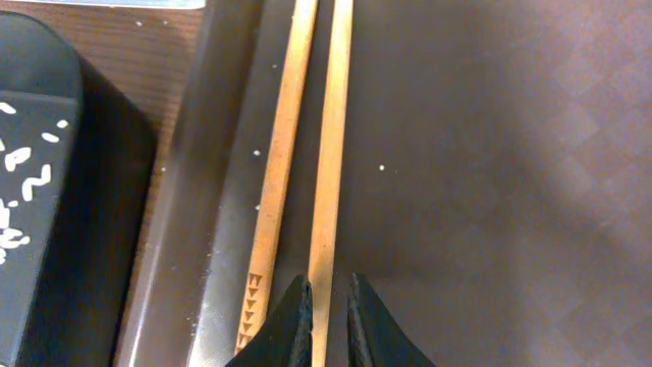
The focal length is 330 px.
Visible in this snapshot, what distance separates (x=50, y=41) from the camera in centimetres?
8.8

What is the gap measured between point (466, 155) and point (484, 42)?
0.04m

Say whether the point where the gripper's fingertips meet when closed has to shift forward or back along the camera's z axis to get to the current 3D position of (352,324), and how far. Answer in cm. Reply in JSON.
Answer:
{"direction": "back", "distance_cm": 1.7}

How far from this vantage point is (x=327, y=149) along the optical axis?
0.358 feet

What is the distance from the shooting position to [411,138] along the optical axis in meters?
0.11

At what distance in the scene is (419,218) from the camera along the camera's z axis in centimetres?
10.7

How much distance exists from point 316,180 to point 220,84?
0.164ft

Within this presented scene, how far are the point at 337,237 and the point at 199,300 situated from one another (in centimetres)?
5.0

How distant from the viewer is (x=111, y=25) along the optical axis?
12.8 centimetres

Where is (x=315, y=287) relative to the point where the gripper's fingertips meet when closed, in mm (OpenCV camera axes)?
(-2, -2, 8)

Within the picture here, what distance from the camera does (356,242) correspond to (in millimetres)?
107

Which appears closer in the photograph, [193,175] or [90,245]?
[90,245]

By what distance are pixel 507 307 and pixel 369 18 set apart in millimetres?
107

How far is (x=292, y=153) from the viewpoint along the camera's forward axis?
0.11 meters

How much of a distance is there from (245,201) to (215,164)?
0.02m

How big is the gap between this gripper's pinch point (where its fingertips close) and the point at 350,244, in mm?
21

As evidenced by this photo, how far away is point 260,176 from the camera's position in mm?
112

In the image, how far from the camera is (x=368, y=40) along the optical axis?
0.12m

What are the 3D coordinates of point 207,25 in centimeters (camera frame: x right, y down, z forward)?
(-4.4, -5.9, 12.4)

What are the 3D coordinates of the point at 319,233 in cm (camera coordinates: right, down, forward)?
(-0.1, 1.7, 10.6)

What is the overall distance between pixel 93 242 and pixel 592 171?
15.3 centimetres

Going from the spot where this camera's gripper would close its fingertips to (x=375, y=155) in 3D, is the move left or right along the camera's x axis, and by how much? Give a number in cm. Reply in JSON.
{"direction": "right", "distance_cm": 1.8}

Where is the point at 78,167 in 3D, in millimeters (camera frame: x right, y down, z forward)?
(-61, -4, 82)
